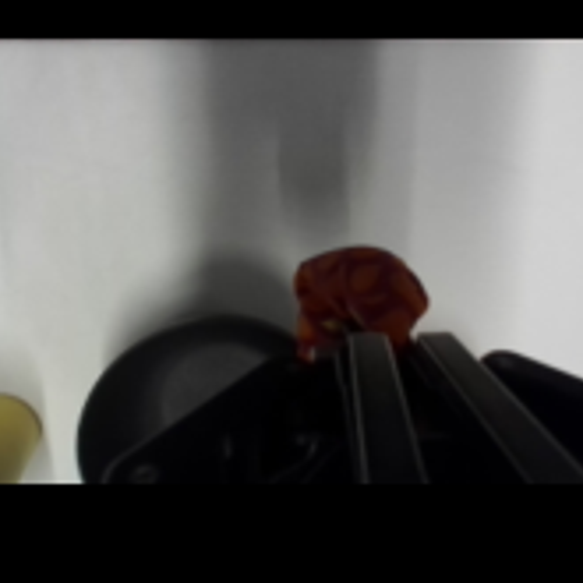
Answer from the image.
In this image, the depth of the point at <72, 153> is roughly 27.4 cm.
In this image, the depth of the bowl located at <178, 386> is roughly 31.7 cm.
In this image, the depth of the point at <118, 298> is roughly 30.1 cm.
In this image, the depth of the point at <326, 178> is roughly 29.7 cm.
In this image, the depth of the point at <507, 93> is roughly 29.6 cm.
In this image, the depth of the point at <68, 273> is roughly 29.3 cm.
